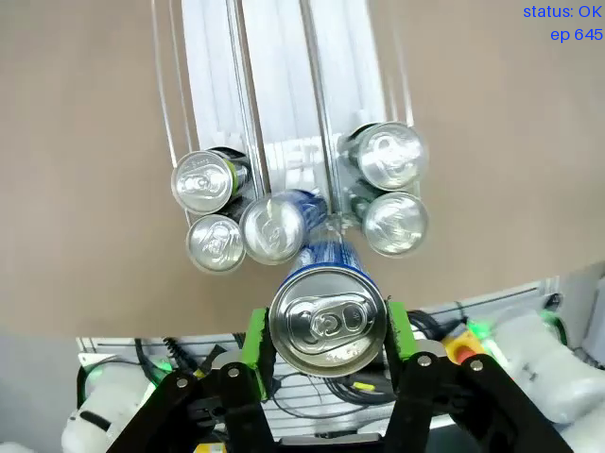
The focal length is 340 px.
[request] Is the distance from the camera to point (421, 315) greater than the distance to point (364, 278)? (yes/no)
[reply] Yes
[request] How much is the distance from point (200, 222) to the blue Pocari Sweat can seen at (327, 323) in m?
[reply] 0.175
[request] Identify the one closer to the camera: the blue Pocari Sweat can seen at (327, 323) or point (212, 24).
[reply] blue Pocari Sweat can seen at (327, 323)
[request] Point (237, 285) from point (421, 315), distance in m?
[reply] 0.353
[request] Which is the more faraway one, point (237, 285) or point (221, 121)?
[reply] point (237, 285)
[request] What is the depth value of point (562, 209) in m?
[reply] 0.392
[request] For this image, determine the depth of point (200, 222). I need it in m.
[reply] 0.274
